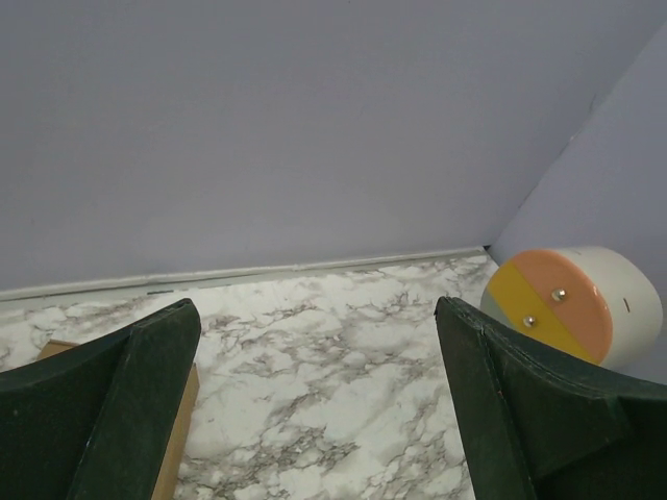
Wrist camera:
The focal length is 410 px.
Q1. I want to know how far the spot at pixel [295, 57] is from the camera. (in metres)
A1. 0.515 metres

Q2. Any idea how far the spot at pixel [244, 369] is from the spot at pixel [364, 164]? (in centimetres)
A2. 38.6 centimetres

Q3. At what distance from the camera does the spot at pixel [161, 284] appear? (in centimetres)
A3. 68.3 centimetres

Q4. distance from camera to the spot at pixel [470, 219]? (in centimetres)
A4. 95.9 centimetres

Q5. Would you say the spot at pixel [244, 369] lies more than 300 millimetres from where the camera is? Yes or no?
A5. yes

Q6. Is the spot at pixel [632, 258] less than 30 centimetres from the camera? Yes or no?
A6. no

